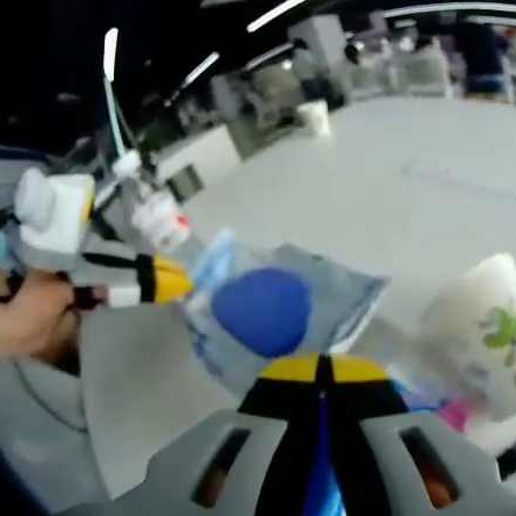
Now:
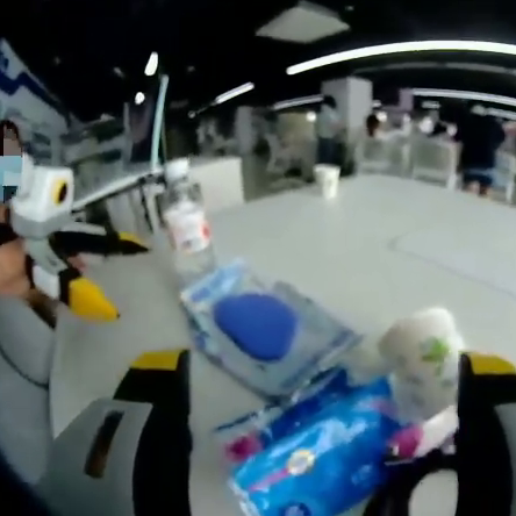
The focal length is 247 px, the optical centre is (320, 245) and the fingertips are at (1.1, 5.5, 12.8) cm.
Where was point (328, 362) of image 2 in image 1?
[349, 328]
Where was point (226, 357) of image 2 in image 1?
[227, 361]
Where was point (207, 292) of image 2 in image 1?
[200, 284]
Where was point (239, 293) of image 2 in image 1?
[238, 274]
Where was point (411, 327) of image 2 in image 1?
[464, 295]
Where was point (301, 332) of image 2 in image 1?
[316, 303]
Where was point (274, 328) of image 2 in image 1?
[283, 307]
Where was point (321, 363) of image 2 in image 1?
[341, 333]
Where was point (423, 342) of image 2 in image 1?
[484, 317]
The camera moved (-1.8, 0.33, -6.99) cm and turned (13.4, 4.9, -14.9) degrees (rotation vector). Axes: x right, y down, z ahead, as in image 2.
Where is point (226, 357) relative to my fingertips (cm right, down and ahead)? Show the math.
In image 1: (227, 361)
Lens distortion: significant, but it mostly cancels in the depth
With the camera's turn undone = (227, 361) rotated by (-13.4, -4.9, 14.9) degrees = (145, 410)
Disparity in x = 145 - 226 = -81 px
Pixels from centre = 145 - 320 = -175 px
Depth = (focal length × move right - pixels from centre × move ahead) / disparity = (247 × (-1.8) - (-175) × (-6.99)) / (-81) = (-444.6 - 1223.25) / (-81) = -1667.85 / (-81) = 20.6 cm
Right of the camera ≈ -9.0 cm
Down from the camera ≈ 10.8 cm
From the fingertips = (right, down, depth) - fingertips = (-9.0, 10.8, 20.6) - (1.1, 5.5, 12.8) = (-10.1, 5.3, 7.8) cm
If I closed now, would that point be between the fingertips? no
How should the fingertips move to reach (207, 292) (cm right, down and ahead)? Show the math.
In image 1: (200, 284)
Lens distortion: significant, but it mostly cancels in the depth
With the camera's turn undone = (200, 284) rotated by (-13.4, -4.9, 14.9) degrees = (151, 310)
Disparity in x = 151 - 207 = -56 px
Pixels from centre = 151 - 320 = -169 px
Depth = (focal length × move right - pixels from centre × move ahead) / disparity = (247 × (-1.8) - (-169) × (-6.99)) / (-56) = (-444.6 - 1181.31) / (-56) = -1625.91 / (-56) = 29.0 cm
Right of the camera ≈ -14.6 cm
Down from the camera ≈ 6.0 cm
From the fingertips = (right, down, depth) - fingertips = (-14.6, 6.0, 29.0) - (1.1, 5.5, 12.8) = (-15.7, 0.5, 16.2) cm
If I closed now, would that point be between the fingertips? no
